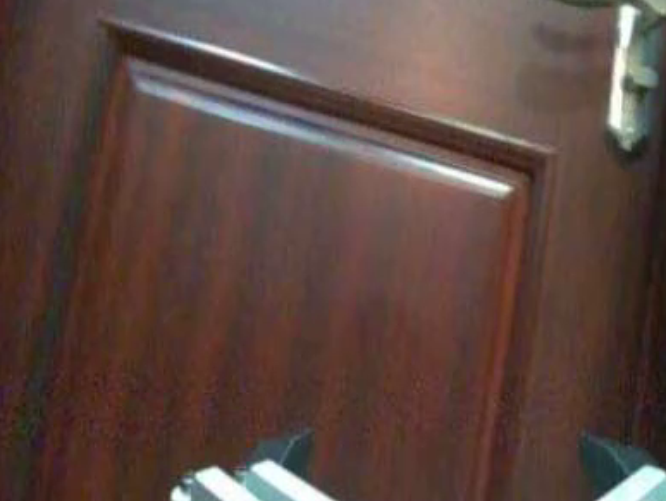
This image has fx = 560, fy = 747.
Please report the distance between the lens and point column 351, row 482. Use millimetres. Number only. 515
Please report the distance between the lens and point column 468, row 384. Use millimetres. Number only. 515
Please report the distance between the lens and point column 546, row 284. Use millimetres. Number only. 516
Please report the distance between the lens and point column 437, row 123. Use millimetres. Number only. 533
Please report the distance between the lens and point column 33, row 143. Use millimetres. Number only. 546
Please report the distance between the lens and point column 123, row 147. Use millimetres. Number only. 545
